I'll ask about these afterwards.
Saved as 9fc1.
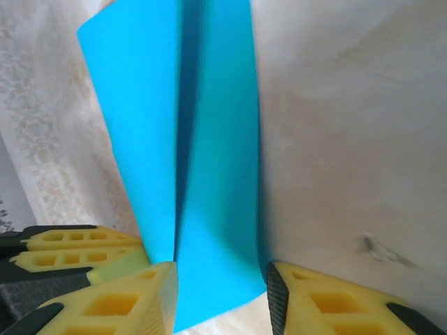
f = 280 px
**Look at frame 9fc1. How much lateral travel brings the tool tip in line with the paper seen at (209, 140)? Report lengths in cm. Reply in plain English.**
Maybe 0.5 cm left.

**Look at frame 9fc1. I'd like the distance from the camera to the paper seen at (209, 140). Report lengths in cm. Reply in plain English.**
It's about 9.1 cm away.

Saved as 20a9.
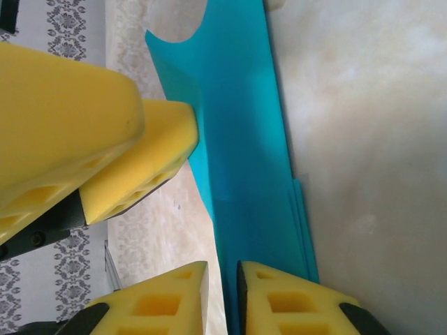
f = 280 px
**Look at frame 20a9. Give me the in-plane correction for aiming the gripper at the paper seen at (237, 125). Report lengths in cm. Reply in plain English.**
0.5 cm right and 4.2 cm up, roughly.

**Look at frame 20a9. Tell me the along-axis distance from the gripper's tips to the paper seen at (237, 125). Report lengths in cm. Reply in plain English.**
About 3.5 cm along the axis.

